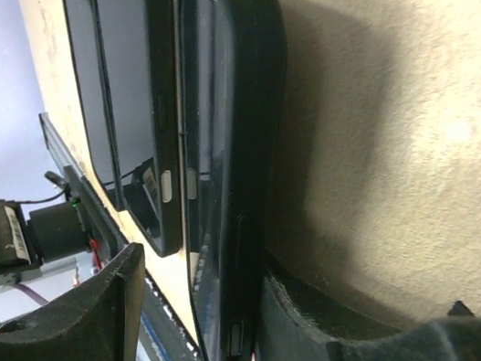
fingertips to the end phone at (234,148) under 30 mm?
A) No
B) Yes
A)
